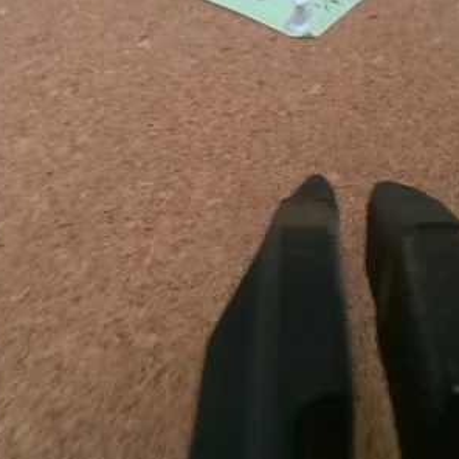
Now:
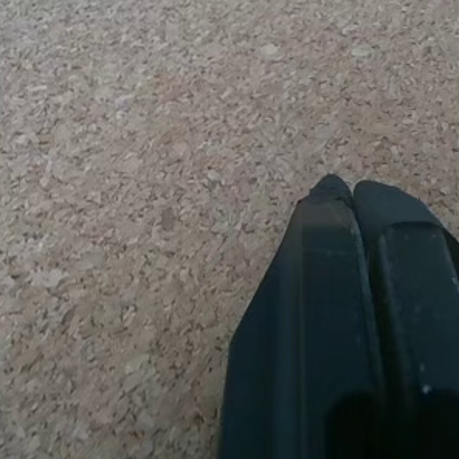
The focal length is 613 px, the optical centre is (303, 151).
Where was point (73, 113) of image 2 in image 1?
[173, 208]
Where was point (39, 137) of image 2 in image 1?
[145, 224]
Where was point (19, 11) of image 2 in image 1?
[133, 117]
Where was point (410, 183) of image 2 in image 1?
hidden
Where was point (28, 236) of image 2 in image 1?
[132, 304]
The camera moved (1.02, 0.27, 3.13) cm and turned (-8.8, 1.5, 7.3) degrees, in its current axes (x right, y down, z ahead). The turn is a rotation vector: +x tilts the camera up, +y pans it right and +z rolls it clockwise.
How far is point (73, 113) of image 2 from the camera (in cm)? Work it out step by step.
Same point in image 1: (173, 208)
Lens distortion: small
Corrected for the turn = (173, 208) rotated by (8.8, -1.5, -7.3) degrees = (159, 131)
Disparity in x = 159 - 73 = 86 px
Pixels from centre = 159 - 303 = -144 px
Depth = (focal length × move right - pixels from centre × move ahead) / disparity = (613 × 1.02 - (-144) × 3.13) / 86 = (625.26 - (-450.72)) / 86 = 1075.98 / 86 = 12.5 cm
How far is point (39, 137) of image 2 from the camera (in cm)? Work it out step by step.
Same point in image 1: (145, 224)
Lens distortion: small
Corrected for the turn = (145, 224) rotated by (8.8, -1.5, -7.3) degrees = (134, 150)
Disparity in x = 134 - 39 = 95 px
Pixels from centre = 134 - 303 = -169 px
Depth = (focal length × move right - pixels from centre × move ahead) / disparity = (613 × 1.02 - (-169) × 3.13) / 95 = (625.26 - (-528.97)) / 95 = 1154.23 / 95 = 12.1 cm
